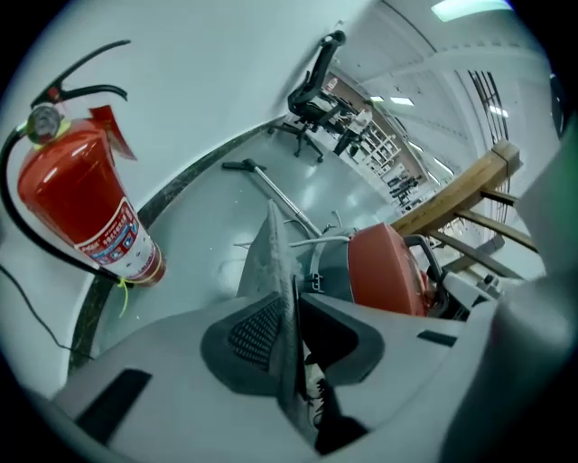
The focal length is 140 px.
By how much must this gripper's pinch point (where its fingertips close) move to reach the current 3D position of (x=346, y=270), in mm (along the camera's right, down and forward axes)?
(71, 3, 64)

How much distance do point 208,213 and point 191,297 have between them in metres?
0.313

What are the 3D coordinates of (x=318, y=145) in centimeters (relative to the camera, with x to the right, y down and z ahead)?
(46.4, -133.0, 191.9)

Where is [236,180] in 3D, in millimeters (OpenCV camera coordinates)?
(-271, -253, 653)

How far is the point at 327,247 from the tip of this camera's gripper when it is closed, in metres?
0.145

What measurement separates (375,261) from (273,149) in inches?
46.54

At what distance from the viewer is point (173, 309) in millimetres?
289

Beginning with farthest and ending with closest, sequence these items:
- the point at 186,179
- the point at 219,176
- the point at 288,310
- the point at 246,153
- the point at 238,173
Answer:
the point at 246,153, the point at 238,173, the point at 219,176, the point at 186,179, the point at 288,310

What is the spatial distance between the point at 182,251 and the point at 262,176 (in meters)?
0.508

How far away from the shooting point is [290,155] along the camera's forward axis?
115.3cm

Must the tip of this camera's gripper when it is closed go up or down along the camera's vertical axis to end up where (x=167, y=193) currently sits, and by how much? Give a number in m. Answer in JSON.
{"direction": "up", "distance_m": 0.182}

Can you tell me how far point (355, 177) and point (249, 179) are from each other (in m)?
2.041

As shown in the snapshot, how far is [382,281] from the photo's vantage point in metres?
0.133

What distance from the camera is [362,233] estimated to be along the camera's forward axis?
0.196 m

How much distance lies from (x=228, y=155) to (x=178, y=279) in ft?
2.346

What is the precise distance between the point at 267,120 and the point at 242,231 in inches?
47.34

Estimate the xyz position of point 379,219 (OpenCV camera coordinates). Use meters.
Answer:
(1.281, -0.144, 1.709)

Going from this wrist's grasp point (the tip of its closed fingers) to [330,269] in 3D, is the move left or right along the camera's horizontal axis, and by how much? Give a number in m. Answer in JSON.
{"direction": "right", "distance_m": 0.056}

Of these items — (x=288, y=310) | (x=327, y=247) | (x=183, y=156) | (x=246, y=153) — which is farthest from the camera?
(x=246, y=153)

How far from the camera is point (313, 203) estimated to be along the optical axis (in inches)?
36.89

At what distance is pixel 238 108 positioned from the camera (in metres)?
0.508

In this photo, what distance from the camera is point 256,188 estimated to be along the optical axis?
69.8 cm

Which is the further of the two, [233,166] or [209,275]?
[233,166]

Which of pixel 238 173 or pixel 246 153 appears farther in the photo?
pixel 246 153

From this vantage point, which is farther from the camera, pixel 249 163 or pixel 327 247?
pixel 249 163

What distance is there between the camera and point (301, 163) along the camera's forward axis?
1189 millimetres

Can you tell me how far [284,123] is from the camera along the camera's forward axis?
142.1 centimetres
